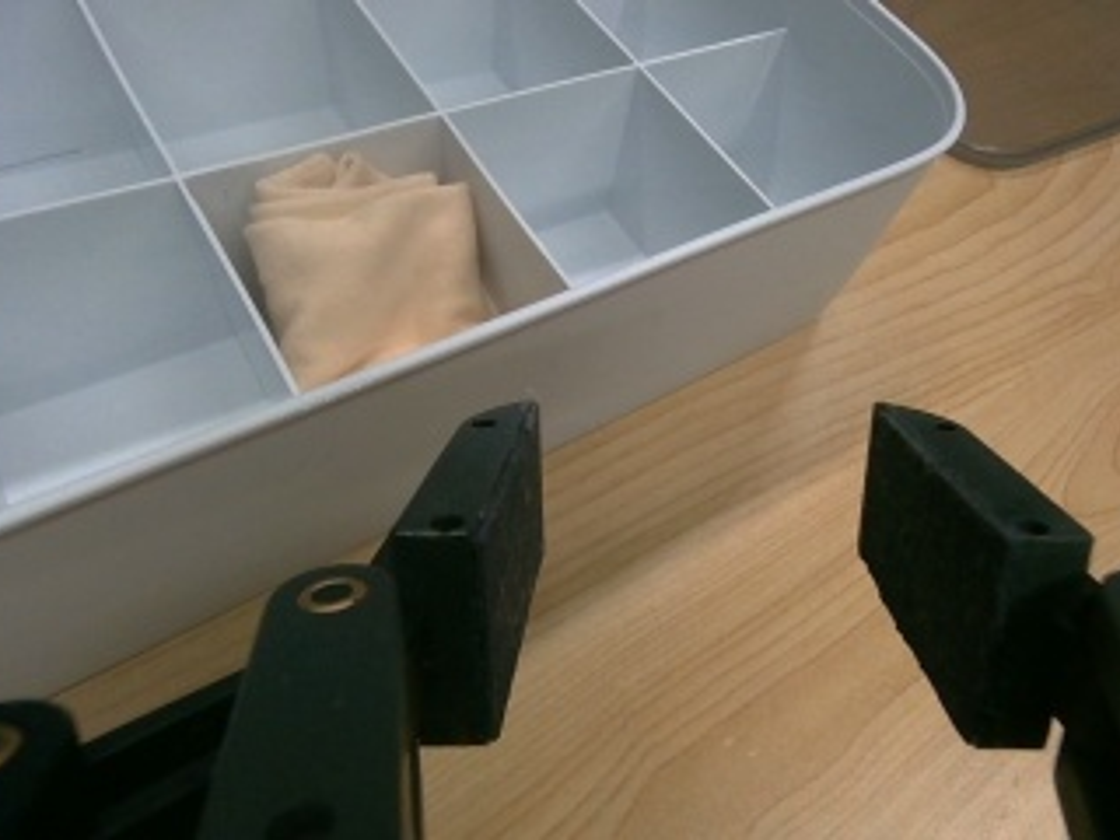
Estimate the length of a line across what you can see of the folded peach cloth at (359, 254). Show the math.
Physical size: about 5.3 cm
Edges: (263, 292), (475, 210)
Size in the image = sqrt((475 - 263)^2 + (292 - 210)^2) = 227 px
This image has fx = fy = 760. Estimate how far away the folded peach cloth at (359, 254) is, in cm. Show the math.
Depth = focal length * physical size / size in the image = 760 * 5.3 / 227 = 17.7 cm
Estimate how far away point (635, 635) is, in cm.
18.9
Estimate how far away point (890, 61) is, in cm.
21.6
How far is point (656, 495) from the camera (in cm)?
21.1
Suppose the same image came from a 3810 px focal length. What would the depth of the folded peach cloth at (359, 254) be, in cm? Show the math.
Depth = focal length * physical size / size in the image = 3810 * 5.3 / 227 = 89.0 cm
